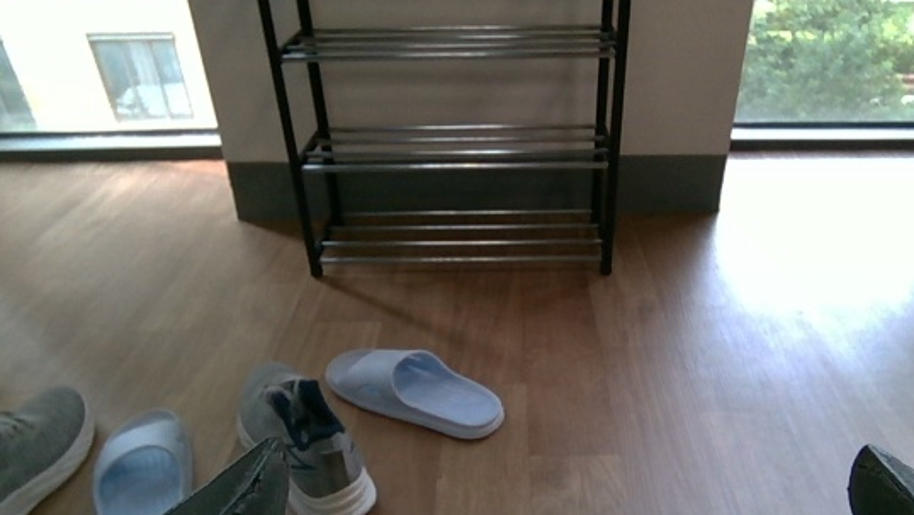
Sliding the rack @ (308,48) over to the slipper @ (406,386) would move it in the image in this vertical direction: down.
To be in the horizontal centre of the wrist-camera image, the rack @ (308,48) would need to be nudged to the right.
